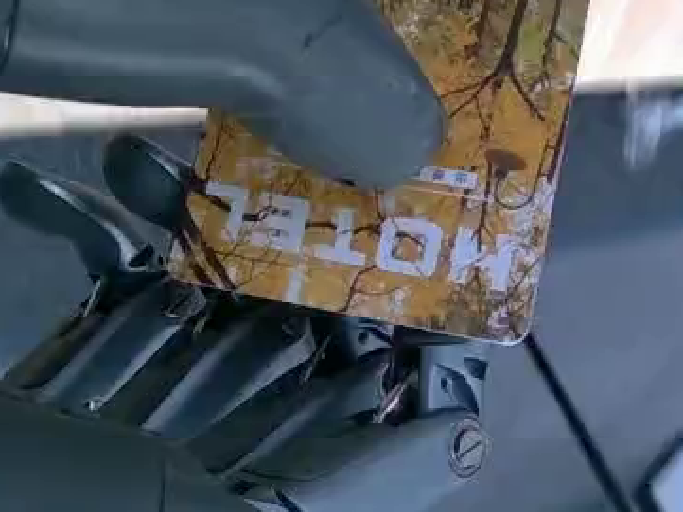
Operator: Estimate the true distance between the card located at <490, 50> and the spot at <608, 382>. In millimeters, please. Roughly is fine.
Robot: 2520 millimeters.
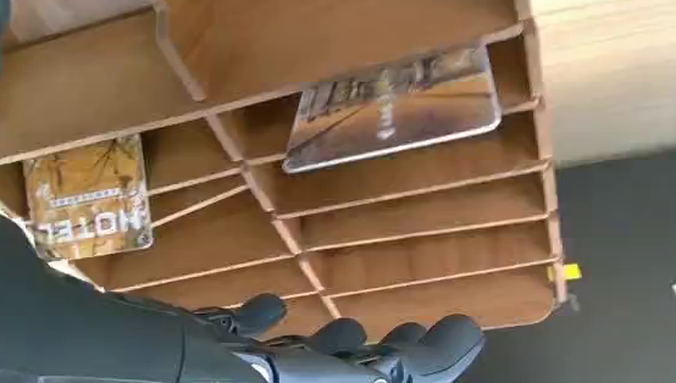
Operator: Estimate the true distance between the spot at <62, 26> and the wooden rack located at <258, 132>. In millimeters, please. Roughly is fine.
Robot: 91 millimeters.
